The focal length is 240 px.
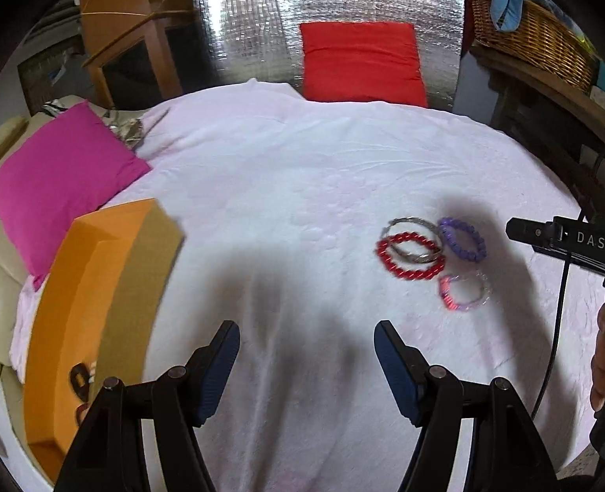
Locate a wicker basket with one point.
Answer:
(532, 35)

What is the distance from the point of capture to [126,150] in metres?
0.420

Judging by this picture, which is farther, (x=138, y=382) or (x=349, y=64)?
(x=349, y=64)

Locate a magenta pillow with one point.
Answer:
(57, 180)

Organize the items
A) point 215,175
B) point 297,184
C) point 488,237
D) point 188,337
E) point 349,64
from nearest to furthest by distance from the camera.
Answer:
point 188,337 → point 488,237 → point 297,184 → point 215,175 → point 349,64

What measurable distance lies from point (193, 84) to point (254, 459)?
1085mm

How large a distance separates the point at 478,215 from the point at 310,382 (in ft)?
0.878

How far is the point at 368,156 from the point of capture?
33.2cm

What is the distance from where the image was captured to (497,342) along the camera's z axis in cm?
14.7

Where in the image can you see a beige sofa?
(3, 290)

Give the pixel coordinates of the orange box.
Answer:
(89, 306)

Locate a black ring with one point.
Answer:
(79, 379)

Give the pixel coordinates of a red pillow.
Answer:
(360, 58)

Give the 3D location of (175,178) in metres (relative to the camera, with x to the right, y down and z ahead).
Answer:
(-0.224, -0.121, 0.374)

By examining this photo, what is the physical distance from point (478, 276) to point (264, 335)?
209mm

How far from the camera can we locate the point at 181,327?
19.4 cm

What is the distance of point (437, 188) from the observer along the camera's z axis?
0.276 metres

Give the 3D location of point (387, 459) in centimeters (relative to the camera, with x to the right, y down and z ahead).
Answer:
(5.9, 14.7, 11.1)

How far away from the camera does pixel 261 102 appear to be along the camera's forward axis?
0.494 meters

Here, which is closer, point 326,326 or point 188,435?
point 188,435

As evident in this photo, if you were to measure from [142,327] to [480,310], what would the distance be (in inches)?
12.24

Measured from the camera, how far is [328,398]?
147 millimetres

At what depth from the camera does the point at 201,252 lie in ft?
0.821
